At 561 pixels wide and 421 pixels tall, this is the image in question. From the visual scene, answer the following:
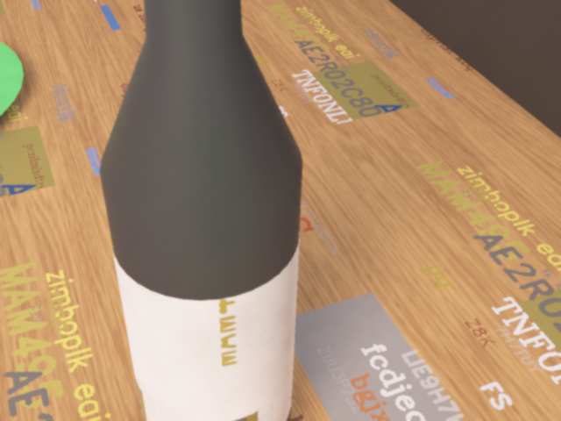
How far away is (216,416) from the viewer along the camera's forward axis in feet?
1.026

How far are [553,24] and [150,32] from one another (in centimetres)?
46.7

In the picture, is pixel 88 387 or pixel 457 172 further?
pixel 457 172

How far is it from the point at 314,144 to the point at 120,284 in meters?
0.342

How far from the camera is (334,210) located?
542 millimetres

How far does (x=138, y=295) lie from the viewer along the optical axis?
0.276m

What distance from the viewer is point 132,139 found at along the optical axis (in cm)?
24.3

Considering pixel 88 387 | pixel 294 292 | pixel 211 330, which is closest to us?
pixel 211 330

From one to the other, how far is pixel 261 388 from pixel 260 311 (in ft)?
0.161

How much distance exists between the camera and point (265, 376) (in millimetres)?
309

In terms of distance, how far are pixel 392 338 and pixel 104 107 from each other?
34.7 cm

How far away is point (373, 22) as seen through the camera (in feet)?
2.593

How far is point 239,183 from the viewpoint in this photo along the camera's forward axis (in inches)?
9.55

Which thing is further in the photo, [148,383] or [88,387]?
[88,387]

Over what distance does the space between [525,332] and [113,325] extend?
25.8 cm

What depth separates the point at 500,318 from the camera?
46.2 centimetres

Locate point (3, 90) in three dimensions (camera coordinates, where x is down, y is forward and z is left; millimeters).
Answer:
(-106, 639, 246)

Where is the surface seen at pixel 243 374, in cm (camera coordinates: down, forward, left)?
(6.8, 30.0, 1.5)

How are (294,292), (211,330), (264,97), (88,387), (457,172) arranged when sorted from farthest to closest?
(457,172), (88,387), (294,292), (211,330), (264,97)

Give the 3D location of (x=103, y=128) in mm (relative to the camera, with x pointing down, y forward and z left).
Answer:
(-70, 620, 152)

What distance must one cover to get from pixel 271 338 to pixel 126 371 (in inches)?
6.31

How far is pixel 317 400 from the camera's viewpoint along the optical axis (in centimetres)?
41.2
